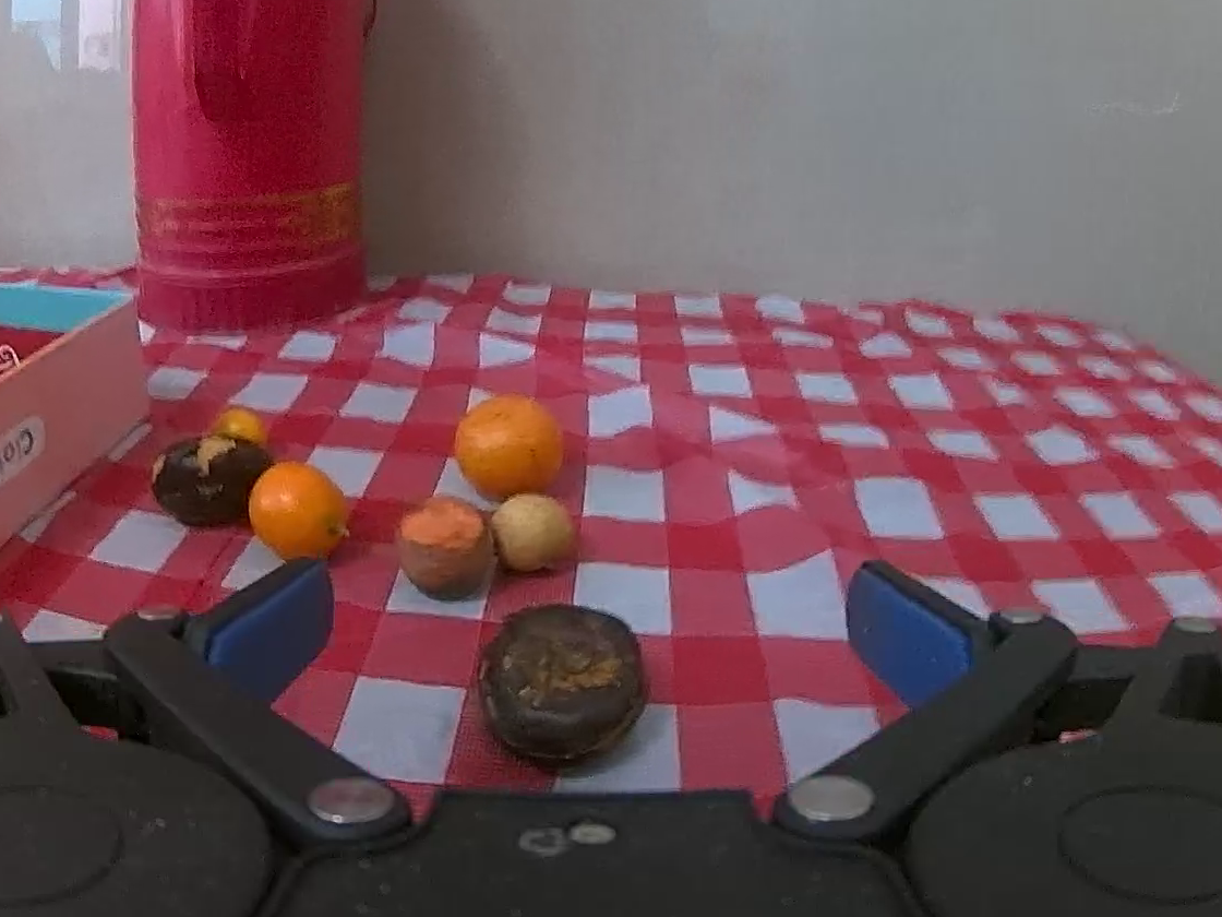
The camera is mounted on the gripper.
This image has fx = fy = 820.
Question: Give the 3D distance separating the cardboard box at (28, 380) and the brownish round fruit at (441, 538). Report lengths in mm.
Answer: around 165 millimeters

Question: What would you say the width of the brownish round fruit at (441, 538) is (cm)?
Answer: around 2.8 centimeters

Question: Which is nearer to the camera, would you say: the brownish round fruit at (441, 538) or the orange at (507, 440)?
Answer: the brownish round fruit

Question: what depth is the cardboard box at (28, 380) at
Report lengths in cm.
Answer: around 24.0 centimeters

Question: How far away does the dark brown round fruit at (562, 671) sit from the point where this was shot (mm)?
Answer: around 183 millimeters

